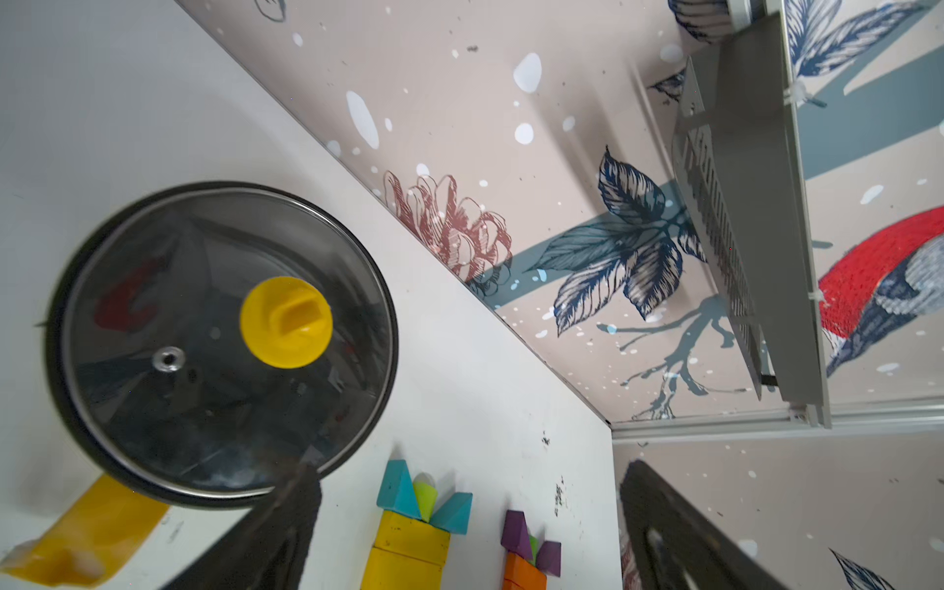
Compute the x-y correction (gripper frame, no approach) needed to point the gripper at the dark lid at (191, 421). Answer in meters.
Left by 0.127 m, down by 0.031 m.

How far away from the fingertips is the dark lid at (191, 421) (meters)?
0.139 m.

